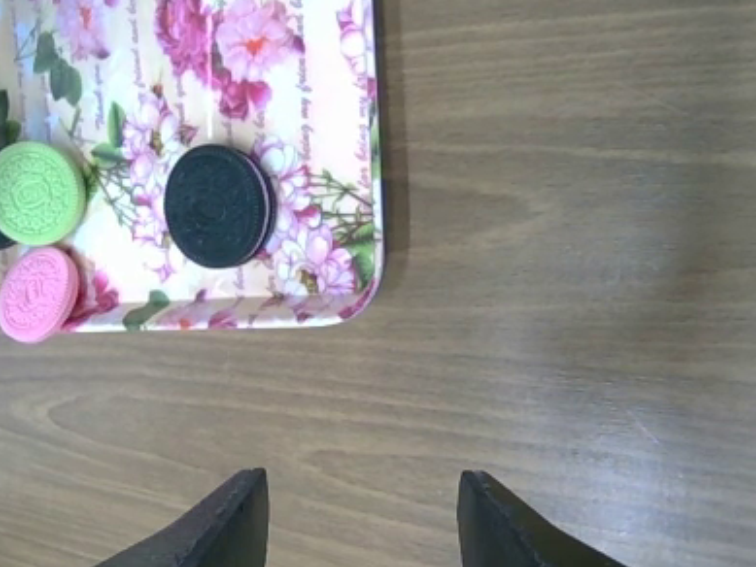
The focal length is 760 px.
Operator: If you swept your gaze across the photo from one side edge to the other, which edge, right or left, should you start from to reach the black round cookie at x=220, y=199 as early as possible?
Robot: left
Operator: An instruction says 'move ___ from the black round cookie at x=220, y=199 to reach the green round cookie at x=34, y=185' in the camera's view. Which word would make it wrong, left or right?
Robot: right
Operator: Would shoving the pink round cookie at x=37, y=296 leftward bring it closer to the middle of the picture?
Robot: no
